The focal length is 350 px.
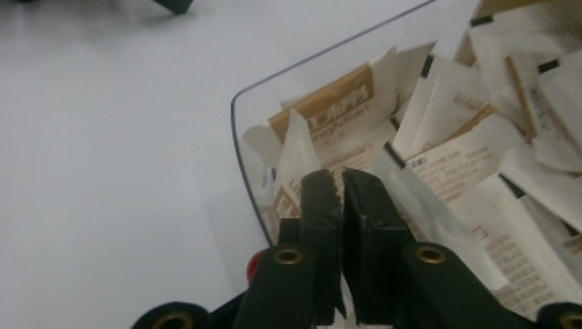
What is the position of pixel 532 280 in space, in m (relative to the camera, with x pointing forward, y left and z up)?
(0.101, -0.072, -0.035)

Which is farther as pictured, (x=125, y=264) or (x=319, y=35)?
(x=319, y=35)

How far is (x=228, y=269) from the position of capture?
0.160m

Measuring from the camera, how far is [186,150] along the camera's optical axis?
198mm

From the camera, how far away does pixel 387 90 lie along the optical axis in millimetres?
148

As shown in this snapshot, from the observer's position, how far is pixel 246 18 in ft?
0.869

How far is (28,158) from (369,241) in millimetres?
206

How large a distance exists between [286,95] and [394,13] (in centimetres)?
16.8

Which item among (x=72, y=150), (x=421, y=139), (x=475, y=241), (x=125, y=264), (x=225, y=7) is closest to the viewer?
(x=475, y=241)

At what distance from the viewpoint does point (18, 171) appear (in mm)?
195

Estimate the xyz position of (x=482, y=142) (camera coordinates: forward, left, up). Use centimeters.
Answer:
(12.4, -6.9, 0.8)

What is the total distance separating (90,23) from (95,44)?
0.027 metres

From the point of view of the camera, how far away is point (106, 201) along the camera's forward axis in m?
0.183

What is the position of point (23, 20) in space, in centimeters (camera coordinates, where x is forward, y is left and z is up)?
(27.1, 19.8, 10.7)

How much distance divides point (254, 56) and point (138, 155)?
0.100m

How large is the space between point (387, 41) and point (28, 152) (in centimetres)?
20.0

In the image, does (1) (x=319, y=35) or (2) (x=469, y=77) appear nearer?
(2) (x=469, y=77)

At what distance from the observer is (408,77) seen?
0.147 m

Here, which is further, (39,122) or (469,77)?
(39,122)

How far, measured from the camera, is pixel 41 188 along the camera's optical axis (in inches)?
7.44

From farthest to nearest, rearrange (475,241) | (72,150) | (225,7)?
(225,7)
(72,150)
(475,241)

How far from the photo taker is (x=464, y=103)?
0.468ft

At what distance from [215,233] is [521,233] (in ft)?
0.412
